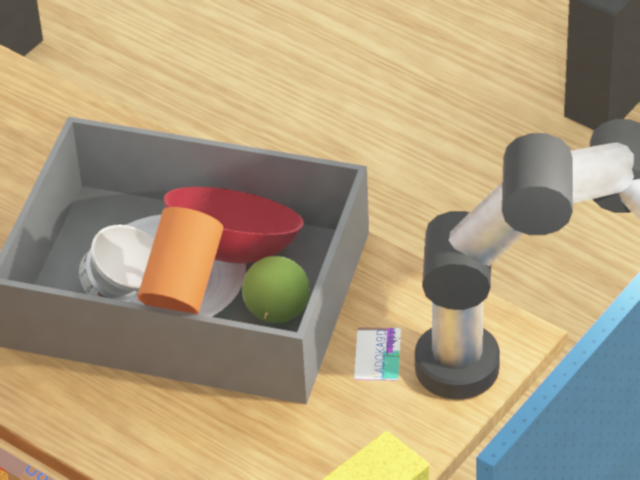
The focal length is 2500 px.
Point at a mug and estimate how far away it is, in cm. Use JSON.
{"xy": [180, 260], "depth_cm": 295.5}
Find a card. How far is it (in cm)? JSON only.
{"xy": [377, 354], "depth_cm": 308.7}
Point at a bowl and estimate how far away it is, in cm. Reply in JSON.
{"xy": [121, 255], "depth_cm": 312.3}
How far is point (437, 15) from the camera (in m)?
4.59
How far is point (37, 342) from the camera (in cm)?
309.2
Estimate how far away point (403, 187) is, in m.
4.28
